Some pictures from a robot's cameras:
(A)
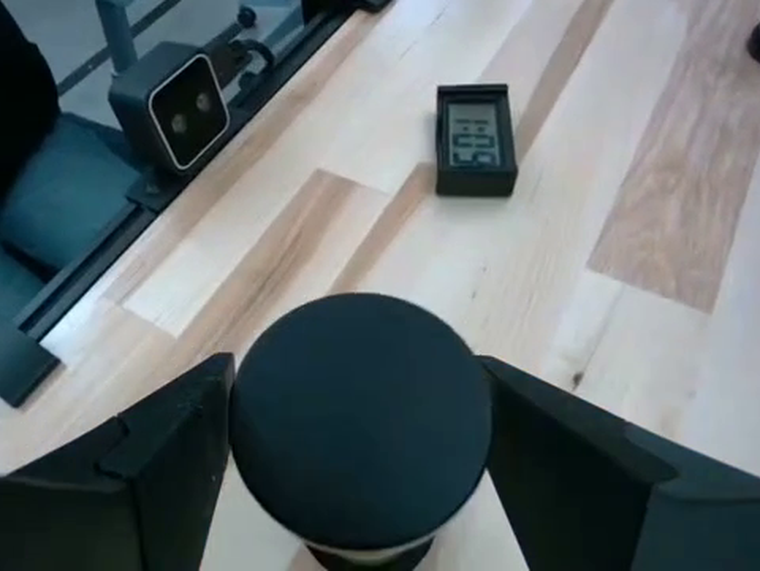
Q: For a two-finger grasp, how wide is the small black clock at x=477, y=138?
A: 1.4 in
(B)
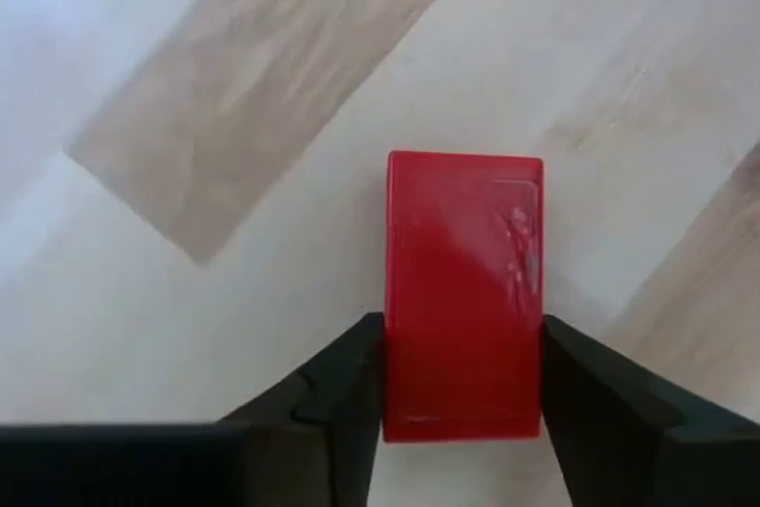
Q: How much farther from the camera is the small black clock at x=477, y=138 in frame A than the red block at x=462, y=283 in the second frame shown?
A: 5.9 in
